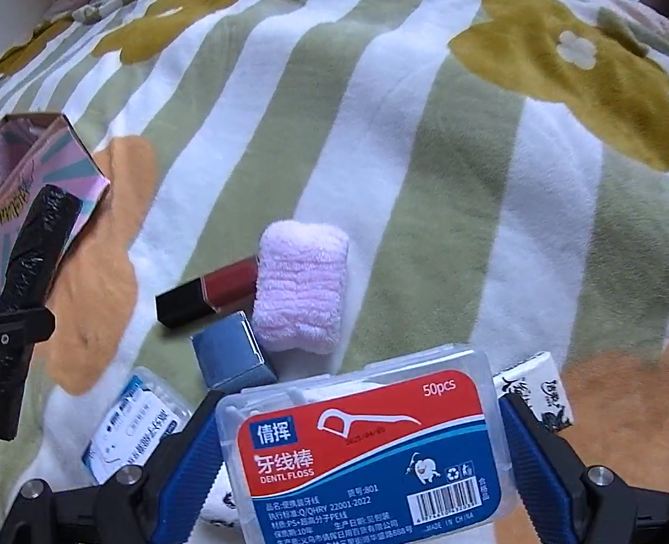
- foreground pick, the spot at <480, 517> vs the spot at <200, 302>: The spot at <480, 517>
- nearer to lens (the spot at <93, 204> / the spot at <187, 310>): The spot at <187, 310>
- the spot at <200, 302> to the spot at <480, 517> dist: 19 centimetres
